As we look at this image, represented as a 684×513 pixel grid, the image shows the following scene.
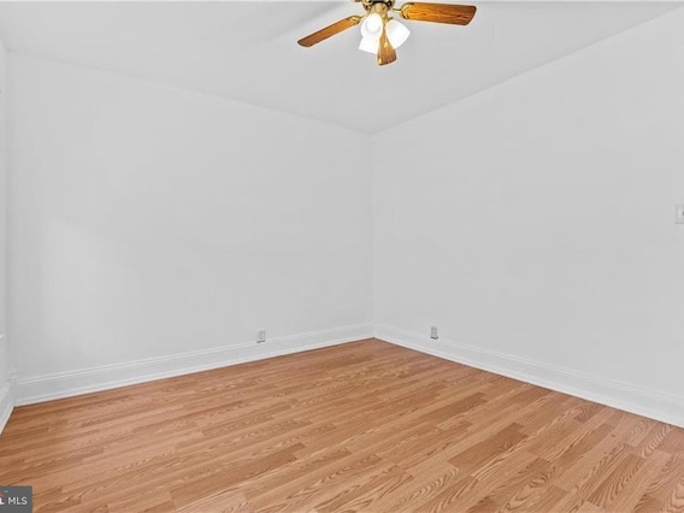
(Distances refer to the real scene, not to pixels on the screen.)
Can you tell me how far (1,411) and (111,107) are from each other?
2.30 meters

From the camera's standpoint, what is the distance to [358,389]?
2.81 meters

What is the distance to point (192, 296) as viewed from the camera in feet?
10.6

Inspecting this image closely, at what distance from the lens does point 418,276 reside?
13.0ft

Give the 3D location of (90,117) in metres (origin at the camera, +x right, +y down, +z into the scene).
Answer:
(-2.00, -1.11, 2.79)

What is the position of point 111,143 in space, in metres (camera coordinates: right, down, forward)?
(-1.89, -0.92, 2.87)

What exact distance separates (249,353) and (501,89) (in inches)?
134

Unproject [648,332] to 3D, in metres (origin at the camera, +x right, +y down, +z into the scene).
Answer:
(2.02, 0.51, 2.40)

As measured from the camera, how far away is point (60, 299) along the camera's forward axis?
2669mm

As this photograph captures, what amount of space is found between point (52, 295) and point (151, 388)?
102 centimetres

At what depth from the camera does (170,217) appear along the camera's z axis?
3.12m

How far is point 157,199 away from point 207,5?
1.60 metres

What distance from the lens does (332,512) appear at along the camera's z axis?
1.50 m

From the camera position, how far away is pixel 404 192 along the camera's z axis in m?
4.13

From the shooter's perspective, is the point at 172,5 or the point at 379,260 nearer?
the point at 172,5

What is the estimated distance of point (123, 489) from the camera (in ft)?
5.36

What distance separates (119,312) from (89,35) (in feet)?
6.66

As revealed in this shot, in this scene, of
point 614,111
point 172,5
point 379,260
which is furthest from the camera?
point 379,260

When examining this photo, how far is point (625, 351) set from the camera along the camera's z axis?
98.2 inches

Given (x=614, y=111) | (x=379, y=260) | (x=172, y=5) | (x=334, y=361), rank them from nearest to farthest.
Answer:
1. (x=172, y=5)
2. (x=614, y=111)
3. (x=334, y=361)
4. (x=379, y=260)

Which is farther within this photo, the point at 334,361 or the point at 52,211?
the point at 334,361

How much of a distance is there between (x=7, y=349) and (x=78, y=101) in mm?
1914

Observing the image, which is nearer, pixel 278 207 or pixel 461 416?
pixel 461 416
